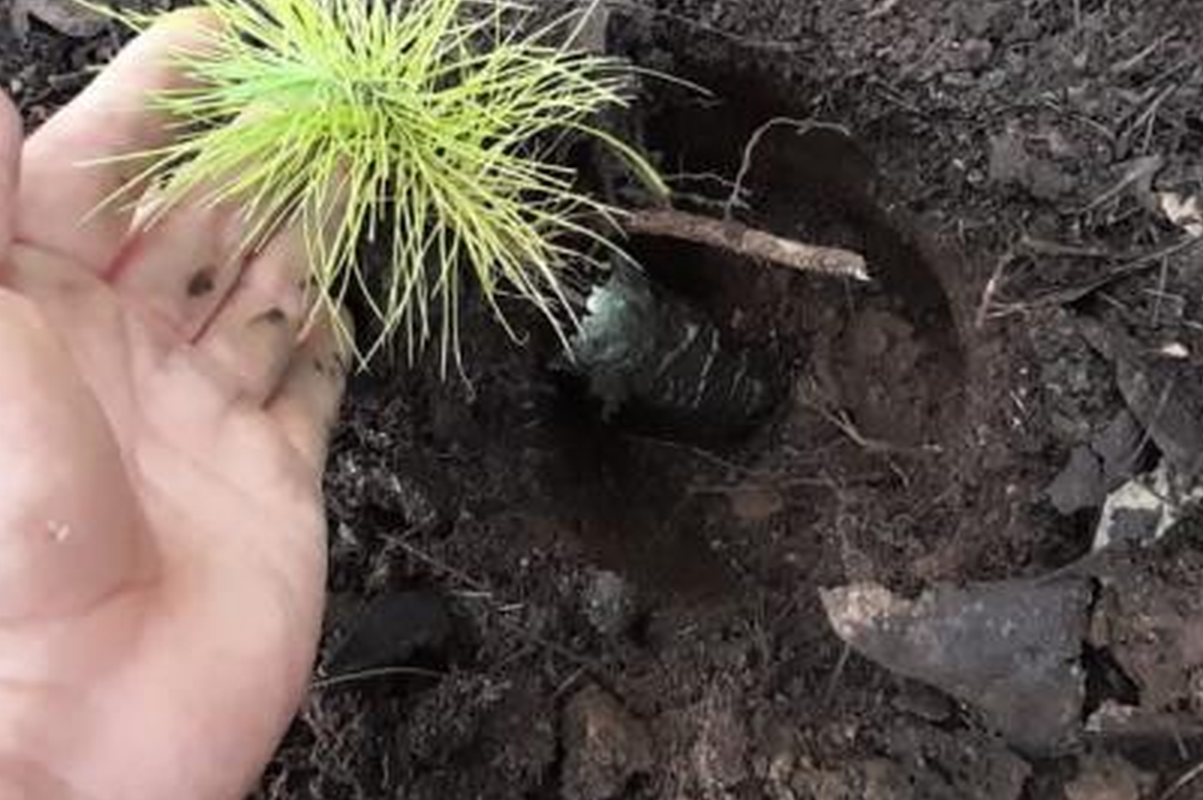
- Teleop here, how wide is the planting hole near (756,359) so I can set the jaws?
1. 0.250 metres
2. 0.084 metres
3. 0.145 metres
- 2.
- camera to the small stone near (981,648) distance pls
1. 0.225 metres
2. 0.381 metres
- 1.
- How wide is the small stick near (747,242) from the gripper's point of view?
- 0.004 metres
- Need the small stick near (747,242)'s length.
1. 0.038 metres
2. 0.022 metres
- 1.
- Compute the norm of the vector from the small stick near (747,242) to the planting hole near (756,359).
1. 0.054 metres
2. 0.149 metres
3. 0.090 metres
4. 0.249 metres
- 1.
